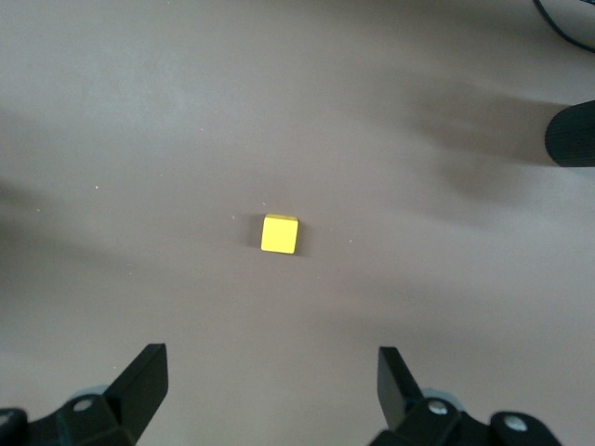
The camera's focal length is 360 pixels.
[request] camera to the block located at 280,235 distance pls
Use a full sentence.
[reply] The range from the camera to the block located at 280,235 is 529 millimetres.
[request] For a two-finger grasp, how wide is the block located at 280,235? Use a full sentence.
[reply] The true width of the block located at 280,235 is 54 millimetres.
